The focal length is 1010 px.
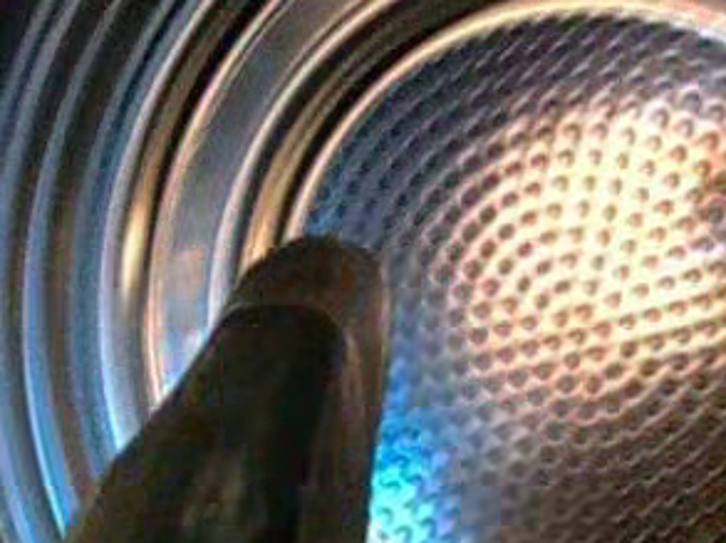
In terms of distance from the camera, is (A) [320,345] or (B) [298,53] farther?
(B) [298,53]

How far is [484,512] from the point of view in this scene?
1.608 ft

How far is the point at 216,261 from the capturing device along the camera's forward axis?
495 mm

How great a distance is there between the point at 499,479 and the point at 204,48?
249mm

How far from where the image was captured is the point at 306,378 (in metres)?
0.068

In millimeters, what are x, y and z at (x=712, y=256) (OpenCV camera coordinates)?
(162, -7, 452)

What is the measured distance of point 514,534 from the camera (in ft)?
1.597

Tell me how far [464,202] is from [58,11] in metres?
0.200

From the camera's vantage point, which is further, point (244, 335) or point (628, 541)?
point (628, 541)

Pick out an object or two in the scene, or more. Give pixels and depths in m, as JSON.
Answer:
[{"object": "perforated back wall", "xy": [598, 301], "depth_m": 0.469}]

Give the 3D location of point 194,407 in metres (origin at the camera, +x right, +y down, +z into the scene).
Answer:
(-0.011, 0.009, 0.067)

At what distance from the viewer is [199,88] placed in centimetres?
48.0

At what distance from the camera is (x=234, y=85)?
0.481m

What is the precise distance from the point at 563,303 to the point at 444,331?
2.34 inches

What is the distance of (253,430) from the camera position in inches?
2.50

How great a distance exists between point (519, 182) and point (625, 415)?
4.83 inches

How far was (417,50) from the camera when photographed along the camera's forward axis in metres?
0.476
